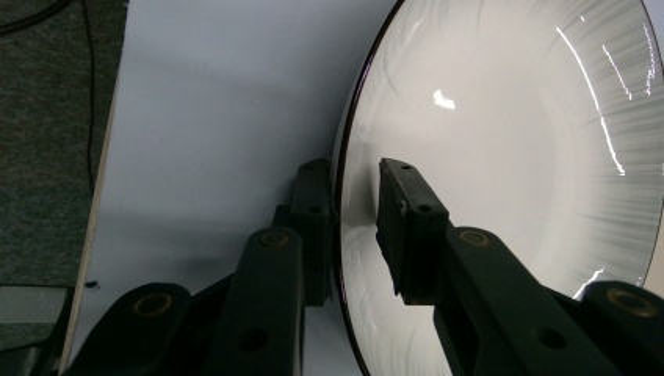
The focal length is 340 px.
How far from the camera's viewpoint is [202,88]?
3.62 inches

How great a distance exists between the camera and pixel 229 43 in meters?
0.094

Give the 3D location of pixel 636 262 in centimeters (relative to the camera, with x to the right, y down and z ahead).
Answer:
(14.8, 3.6, 16.4)

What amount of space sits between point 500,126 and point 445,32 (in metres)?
0.048

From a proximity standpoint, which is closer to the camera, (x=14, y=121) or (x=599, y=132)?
(x=599, y=132)

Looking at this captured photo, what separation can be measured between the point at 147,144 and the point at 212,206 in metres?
0.023

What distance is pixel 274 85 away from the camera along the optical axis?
3.96 inches

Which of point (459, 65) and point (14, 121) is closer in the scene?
point (459, 65)

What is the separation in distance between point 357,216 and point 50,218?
697mm

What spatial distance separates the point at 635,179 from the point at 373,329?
151 millimetres

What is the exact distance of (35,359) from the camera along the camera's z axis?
12.9 centimetres

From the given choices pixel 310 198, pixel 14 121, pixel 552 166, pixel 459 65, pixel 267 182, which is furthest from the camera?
pixel 14 121

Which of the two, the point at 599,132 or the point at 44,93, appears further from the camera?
the point at 44,93

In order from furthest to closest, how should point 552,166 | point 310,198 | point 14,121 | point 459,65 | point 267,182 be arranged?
point 14,121, point 552,166, point 459,65, point 267,182, point 310,198

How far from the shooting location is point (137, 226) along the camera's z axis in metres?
0.088

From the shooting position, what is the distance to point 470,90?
13.1 cm

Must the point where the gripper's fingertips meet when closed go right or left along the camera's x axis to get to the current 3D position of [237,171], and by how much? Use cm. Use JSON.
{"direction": "left", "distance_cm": 3.7}

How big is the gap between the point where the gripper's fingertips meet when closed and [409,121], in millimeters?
36

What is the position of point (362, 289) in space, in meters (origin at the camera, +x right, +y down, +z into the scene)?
(0.009, 0.031, 0.104)

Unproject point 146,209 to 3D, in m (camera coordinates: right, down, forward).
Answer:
(-0.049, 0.005, 0.089)

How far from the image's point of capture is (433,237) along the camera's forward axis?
0.076 meters

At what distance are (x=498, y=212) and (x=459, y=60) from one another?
0.223ft

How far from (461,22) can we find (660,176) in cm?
12.8

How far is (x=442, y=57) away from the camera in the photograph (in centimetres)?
12.1

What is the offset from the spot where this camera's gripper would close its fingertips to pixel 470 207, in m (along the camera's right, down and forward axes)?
(0.048, 0.001, 0.027)

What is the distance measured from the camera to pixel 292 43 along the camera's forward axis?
0.101 meters

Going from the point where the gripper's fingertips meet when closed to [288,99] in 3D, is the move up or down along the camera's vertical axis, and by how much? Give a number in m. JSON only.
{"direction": "up", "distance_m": 0.034}
